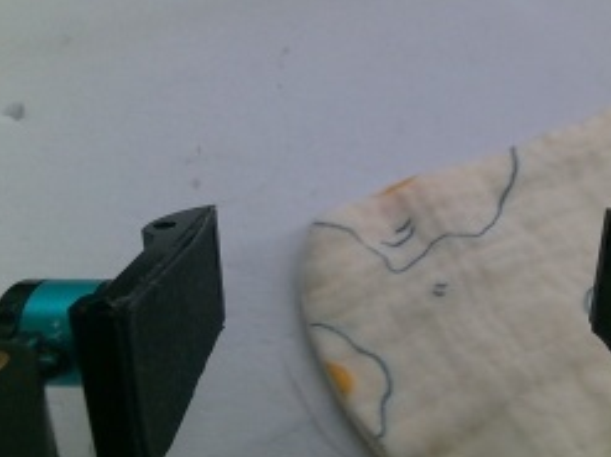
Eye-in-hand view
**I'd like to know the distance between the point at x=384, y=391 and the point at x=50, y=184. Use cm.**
10.4

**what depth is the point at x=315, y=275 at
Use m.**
0.139

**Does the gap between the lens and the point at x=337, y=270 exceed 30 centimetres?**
No

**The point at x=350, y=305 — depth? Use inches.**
5.3

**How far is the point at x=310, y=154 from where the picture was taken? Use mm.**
161

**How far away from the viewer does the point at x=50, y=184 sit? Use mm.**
151

